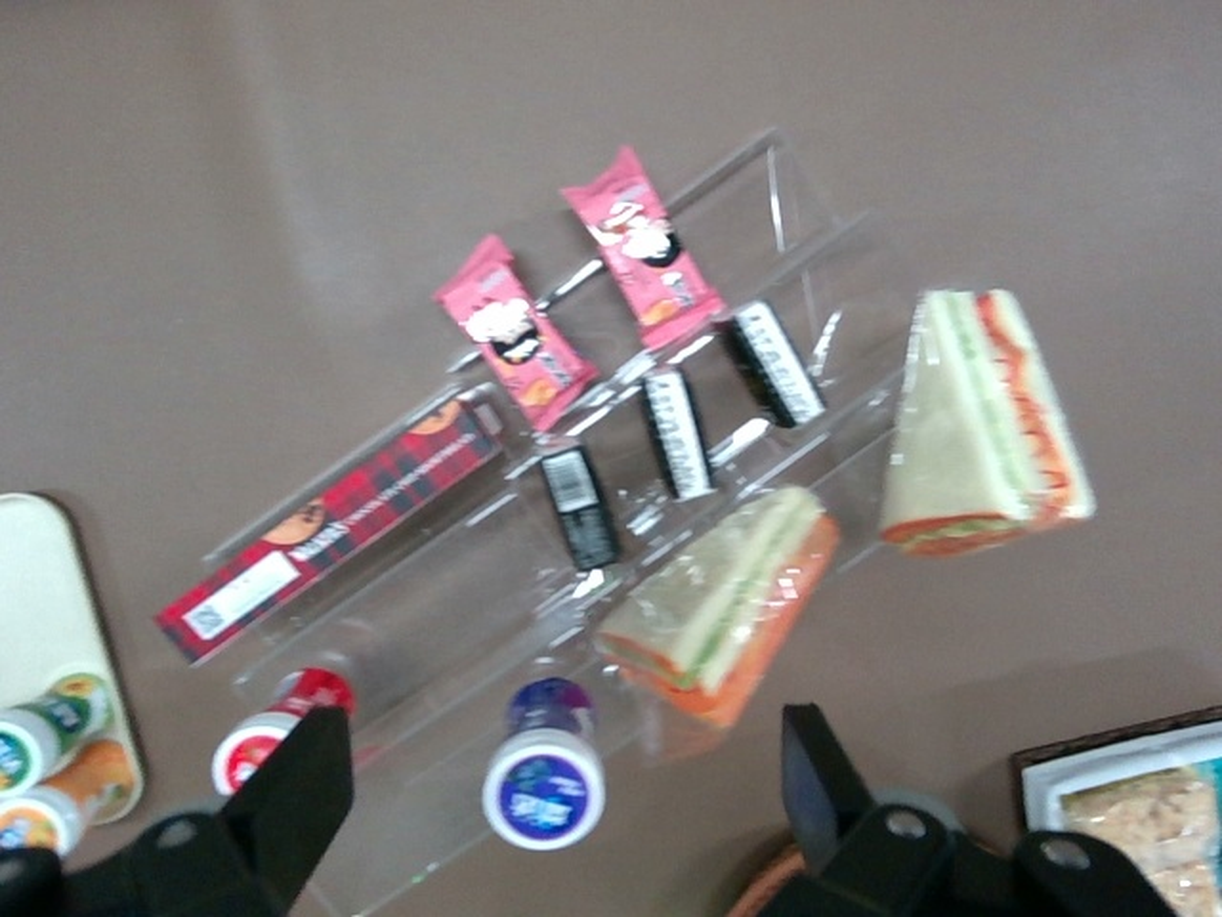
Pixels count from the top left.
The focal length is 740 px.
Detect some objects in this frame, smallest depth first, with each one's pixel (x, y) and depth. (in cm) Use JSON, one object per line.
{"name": "wrapped sandwich", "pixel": [984, 451], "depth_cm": 33.0}
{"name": "wrapped sandwich", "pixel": [701, 633], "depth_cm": 33.1}
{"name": "packaged food", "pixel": [543, 788], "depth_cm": 34.7}
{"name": "packaged food", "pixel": [760, 348], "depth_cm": 41.3}
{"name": "packaged food", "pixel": [674, 425], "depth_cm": 41.6}
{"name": "packaged food", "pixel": [577, 495], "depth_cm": 42.2}
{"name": "packaged food", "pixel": [333, 526], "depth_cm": 45.2}
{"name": "pink snack packet", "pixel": [524, 348], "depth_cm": 48.4}
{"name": "pink snack packet", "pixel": [669, 298], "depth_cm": 48.6}
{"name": "packaged food", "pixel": [39, 736], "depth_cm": 49.1}
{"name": "packaged food", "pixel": [54, 814], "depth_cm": 49.4}
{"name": "white tray", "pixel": [50, 627], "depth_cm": 55.9}
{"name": "clear plastic tray", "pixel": [447, 629], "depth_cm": 56.1}

